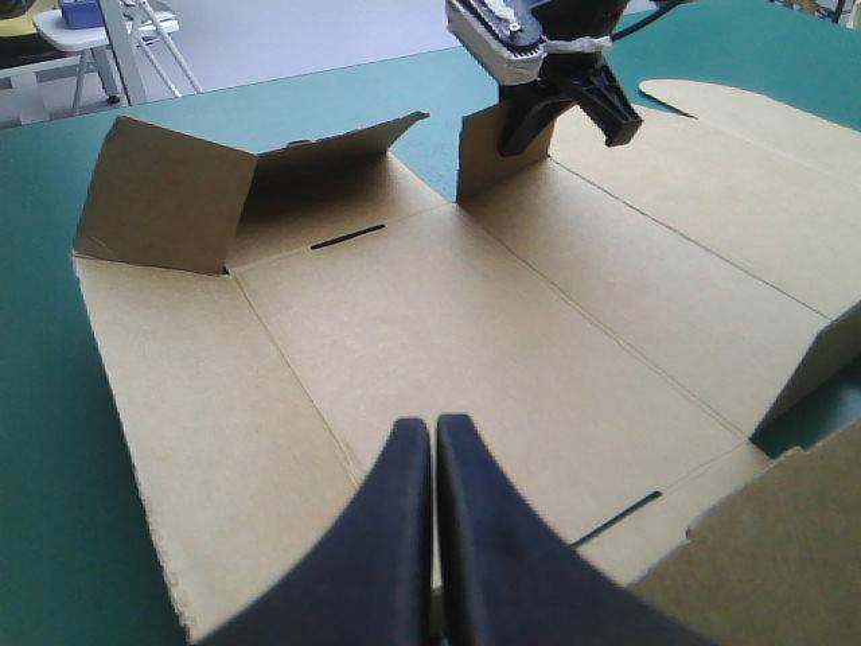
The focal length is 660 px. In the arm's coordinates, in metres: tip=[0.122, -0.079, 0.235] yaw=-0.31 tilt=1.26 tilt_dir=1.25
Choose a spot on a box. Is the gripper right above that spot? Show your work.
Box: pixel (620, 308)
Where the gripper would land: below the picture
Error right in the picture ≈ 0.128 m
Error up in the picture ≈ 0.248 m
Picture right, in the arm's axes = (cos(yaw), sin(yaw)) = (cos(-0.31), sin(-0.31)) = (0.952, -0.305)
Picture up, in the arm's axes = (-sin(yaw), cos(yaw)) = (0.305, 0.952)
Move = error right * picture right + error up * picture up = 0.128 * (0.952, -0.305) + 0.248 * (0.305, 0.952) = (0.197, 0.197) m
Goal = tip + move = (0.122, -0.079) + (0.197, 0.197) = (0.319, 0.118) m
Distance to move = sqrt(0.197^2 + 0.197^2) = 0.279 m
Lined up (within 0.02 m)? 0.279 >= 0.02, so no
